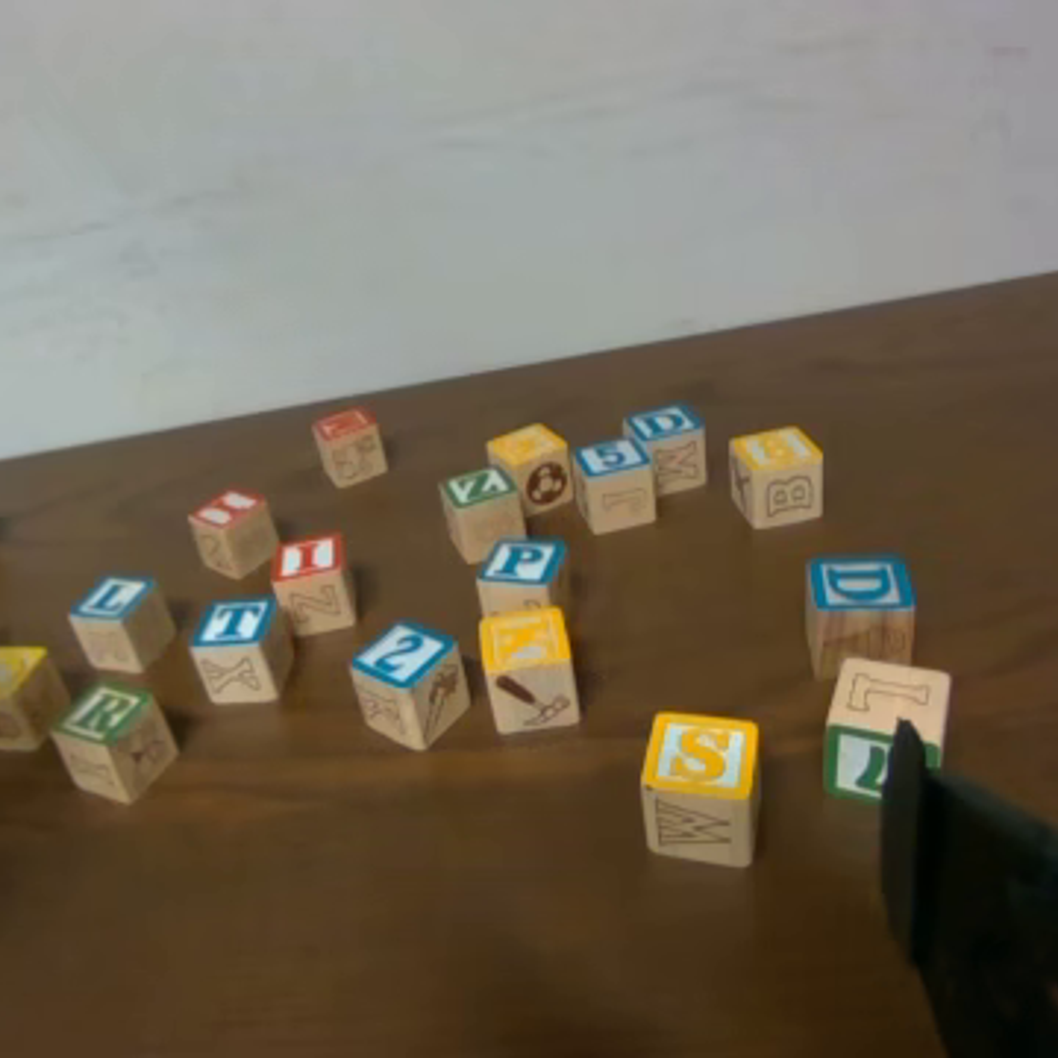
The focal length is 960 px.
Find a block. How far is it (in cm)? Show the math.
Location: (703, 747)
Edge pixels: (693, 859), (709, 718)
Span in pixels = √((709 − 693)² + (859 − 718)²) = 142 px
Actual span ≈ 4.1 cm
Depth = focal length × actual span ÷ span in pixels = 960 × 4.1 ÷ 142 = 27.7 cm
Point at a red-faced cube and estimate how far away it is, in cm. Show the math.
Location: (312, 583)
Edge pixels: (303, 543), (321, 629)
Span in pixels = √((321 − 303)² + (629 − 543)²) = 88 px
Actual span ≈ 3.8 cm
Depth = focal length × actual span ÷ span in pixels = 960 × 3.8 ÷ 88 = 41.5 cm
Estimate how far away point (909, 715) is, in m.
0.271
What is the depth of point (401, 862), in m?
0.305
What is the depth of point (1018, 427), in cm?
43.8
